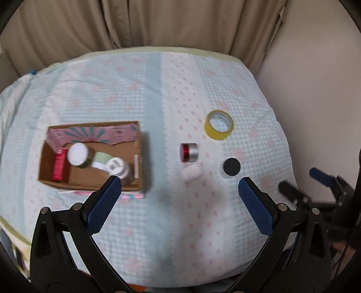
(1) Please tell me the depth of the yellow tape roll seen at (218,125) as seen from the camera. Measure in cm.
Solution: I'd say 40.7 cm.
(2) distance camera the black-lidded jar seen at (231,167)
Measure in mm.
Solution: Roughly 311 mm.
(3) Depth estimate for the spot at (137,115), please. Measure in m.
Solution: The depth is 0.392 m.
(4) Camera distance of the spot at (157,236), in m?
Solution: Roughly 0.248 m from the viewpoint.
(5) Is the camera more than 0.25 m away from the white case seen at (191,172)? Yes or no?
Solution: yes
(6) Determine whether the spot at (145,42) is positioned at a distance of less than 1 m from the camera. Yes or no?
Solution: yes
